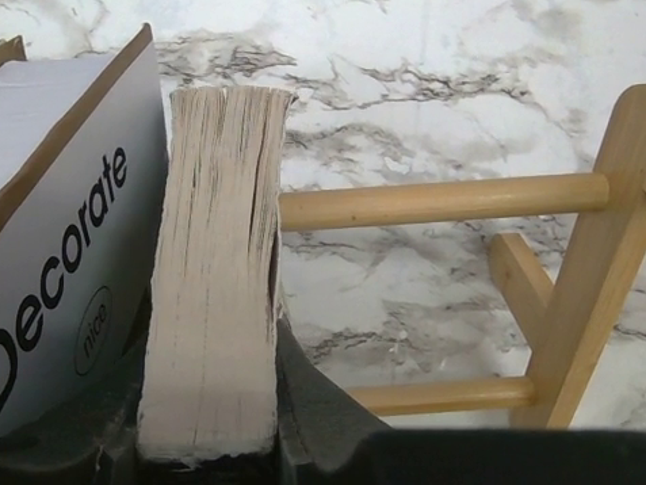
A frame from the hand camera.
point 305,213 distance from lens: 218 mm.
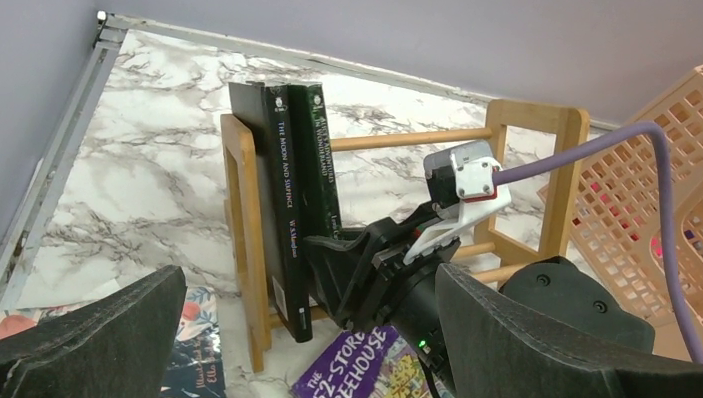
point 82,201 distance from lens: 512 mm.
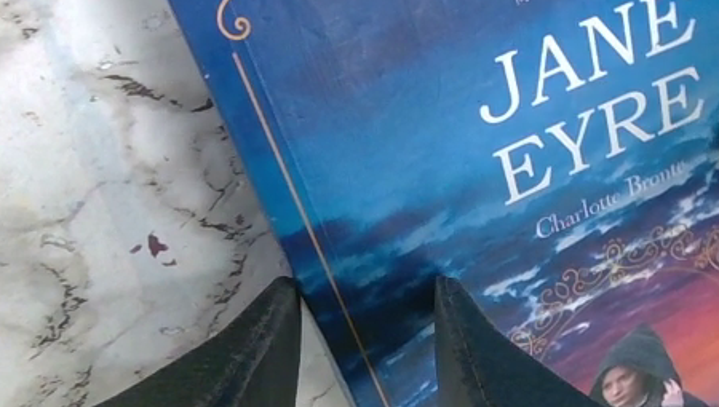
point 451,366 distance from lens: 104 mm.
